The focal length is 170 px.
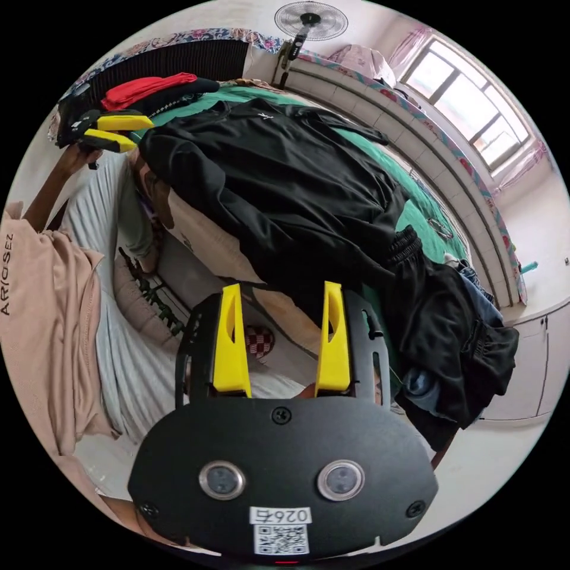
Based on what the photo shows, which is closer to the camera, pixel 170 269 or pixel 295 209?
pixel 295 209

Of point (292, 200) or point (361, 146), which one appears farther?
point (361, 146)

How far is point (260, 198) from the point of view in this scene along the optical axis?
0.271 meters

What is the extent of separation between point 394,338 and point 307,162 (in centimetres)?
46.7

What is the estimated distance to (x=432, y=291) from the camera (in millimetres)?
313

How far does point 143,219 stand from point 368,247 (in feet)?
2.178

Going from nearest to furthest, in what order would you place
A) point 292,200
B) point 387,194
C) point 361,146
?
point 292,200 → point 387,194 → point 361,146

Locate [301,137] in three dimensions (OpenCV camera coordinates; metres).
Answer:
(0.047, -0.477, 0.401)

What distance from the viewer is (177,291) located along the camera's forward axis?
555mm

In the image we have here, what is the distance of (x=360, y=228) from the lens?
0.292 m

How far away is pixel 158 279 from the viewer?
0.551 meters

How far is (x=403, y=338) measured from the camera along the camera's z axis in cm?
27.8

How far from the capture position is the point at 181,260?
1.783ft

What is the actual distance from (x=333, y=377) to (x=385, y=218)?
17.19 inches

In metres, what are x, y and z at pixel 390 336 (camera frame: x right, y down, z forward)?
(0.207, 0.098, 0.288)

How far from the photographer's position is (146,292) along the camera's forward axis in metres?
0.326

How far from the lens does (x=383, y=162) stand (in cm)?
49.5

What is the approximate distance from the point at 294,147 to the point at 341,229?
1.024 feet

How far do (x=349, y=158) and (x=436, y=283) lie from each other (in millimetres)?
441

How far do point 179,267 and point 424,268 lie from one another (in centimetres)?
77.7

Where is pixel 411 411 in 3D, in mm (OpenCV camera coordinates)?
(240, 238, 213)

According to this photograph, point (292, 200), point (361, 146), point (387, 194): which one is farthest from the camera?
point (361, 146)

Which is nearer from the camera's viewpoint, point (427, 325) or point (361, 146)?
point (427, 325)
